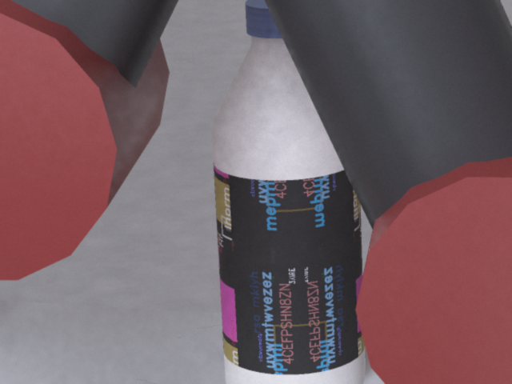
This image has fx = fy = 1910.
(1) Measure how far the spot at column 275, row 276 and the bottle at column 283, row 227 are from each other. Give it in cm.
Solution: about 2.3 cm
(2) I'd like the distance from the camera to the spot at column 194, row 282. Give it in cm.
Solution: about 300.8 cm
(3) What's the distance to the spot at column 275, row 276 from the camera position in cm?
Solution: about 83.5 cm
(4) How far is the bottle at column 283, row 227 from me, looking through this camera in cm?
Solution: about 82.7 cm
(5) distance camera the spot at column 166, row 351
Give it in cm.
Solution: about 92.0 cm
